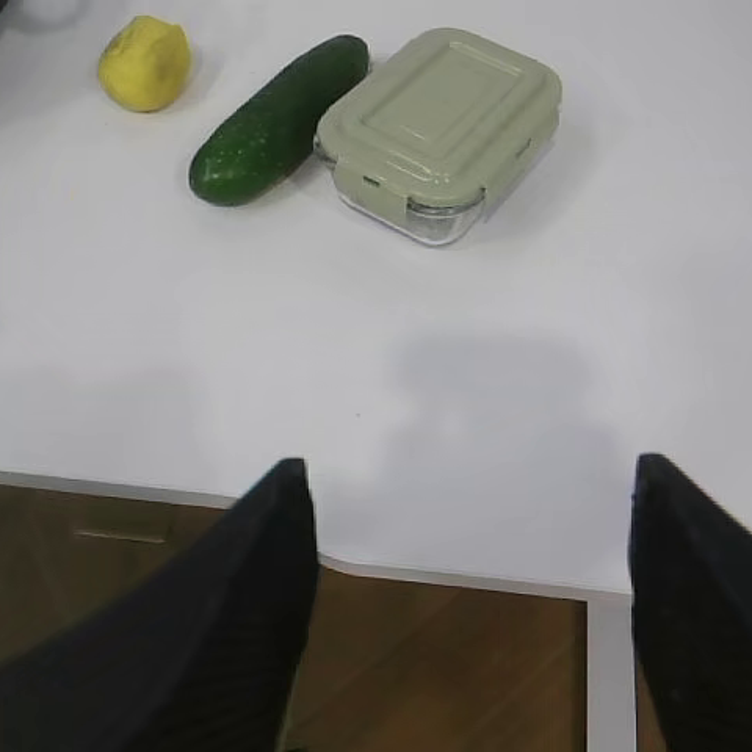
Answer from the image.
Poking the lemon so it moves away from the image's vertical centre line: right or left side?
right

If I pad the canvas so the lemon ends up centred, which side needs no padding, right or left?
right

